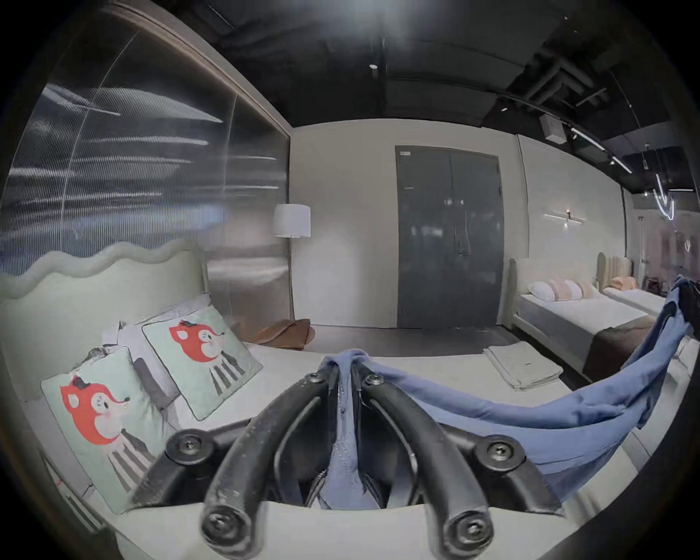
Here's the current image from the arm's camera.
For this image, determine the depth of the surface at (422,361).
0.929 metres

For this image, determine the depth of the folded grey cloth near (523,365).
0.682 metres

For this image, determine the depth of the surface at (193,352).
0.606 metres

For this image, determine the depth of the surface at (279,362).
0.936 metres

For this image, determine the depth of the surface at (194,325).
0.688 metres

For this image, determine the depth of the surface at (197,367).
0.586 metres

